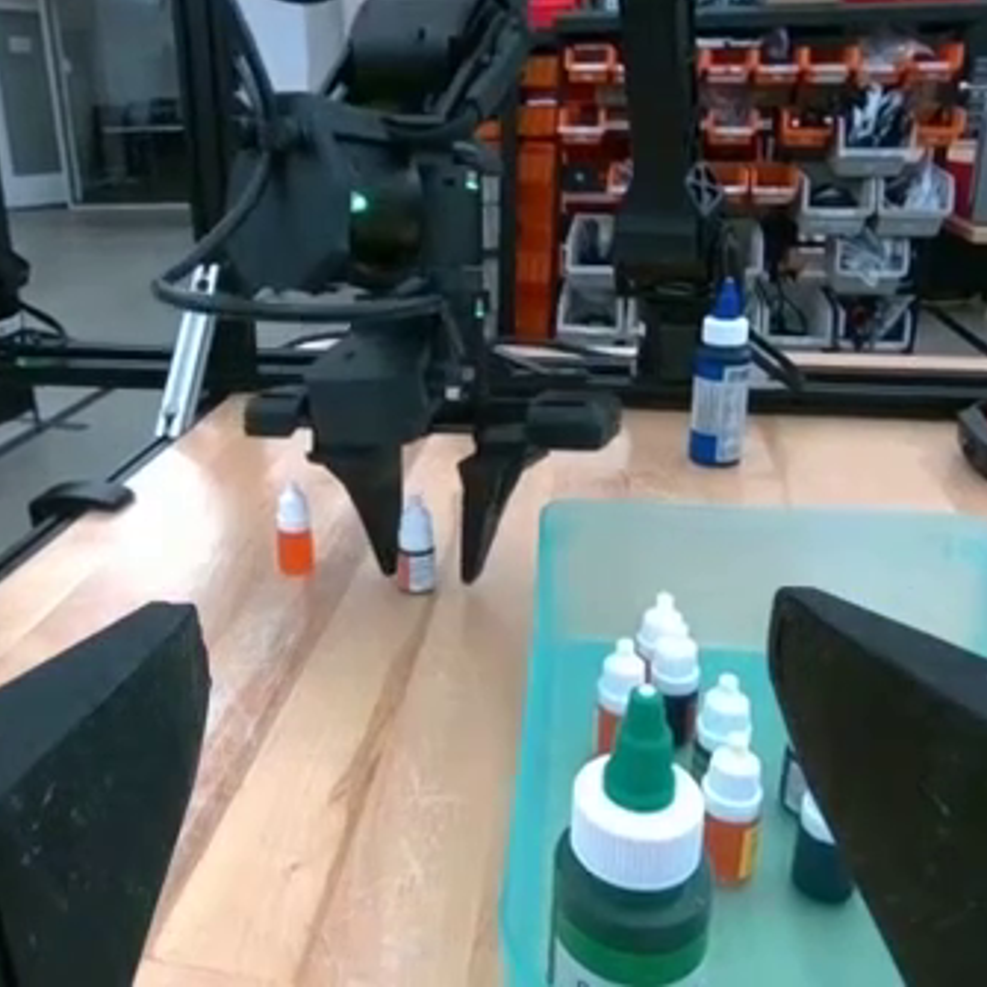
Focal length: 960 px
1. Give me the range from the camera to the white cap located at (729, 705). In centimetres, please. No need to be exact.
32
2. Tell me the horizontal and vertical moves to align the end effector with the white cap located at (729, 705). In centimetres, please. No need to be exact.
right 10, down 13
